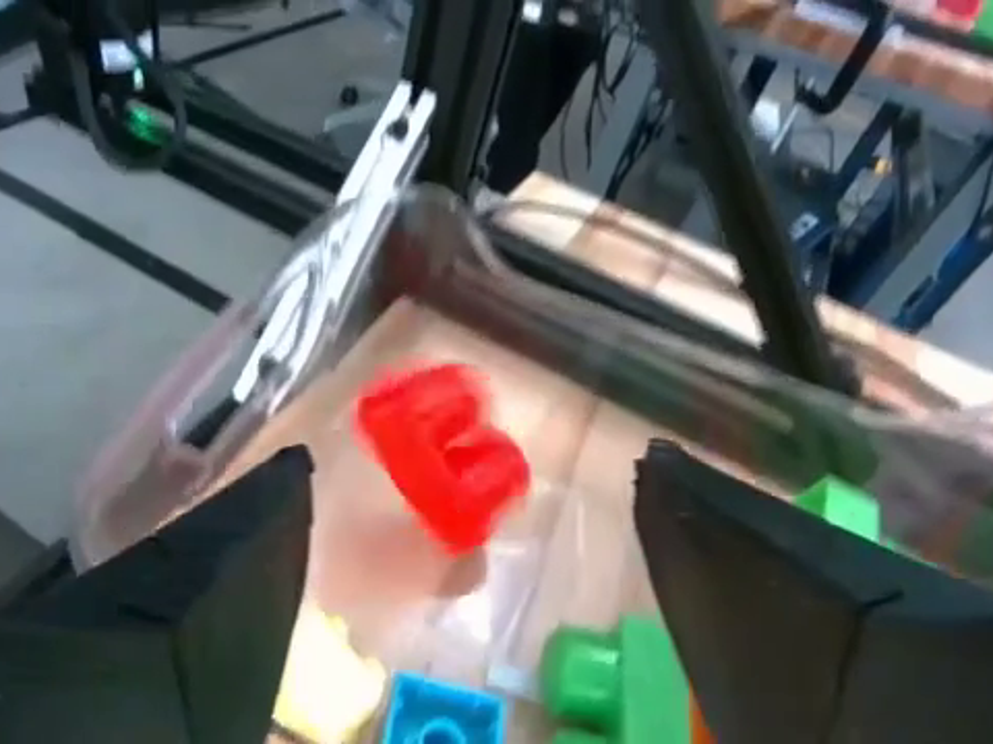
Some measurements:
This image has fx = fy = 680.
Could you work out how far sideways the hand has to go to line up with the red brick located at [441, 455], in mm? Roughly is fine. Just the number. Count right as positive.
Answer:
-3
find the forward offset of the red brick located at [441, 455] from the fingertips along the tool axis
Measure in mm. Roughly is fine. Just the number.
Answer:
110
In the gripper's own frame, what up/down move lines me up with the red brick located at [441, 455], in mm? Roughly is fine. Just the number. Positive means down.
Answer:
55
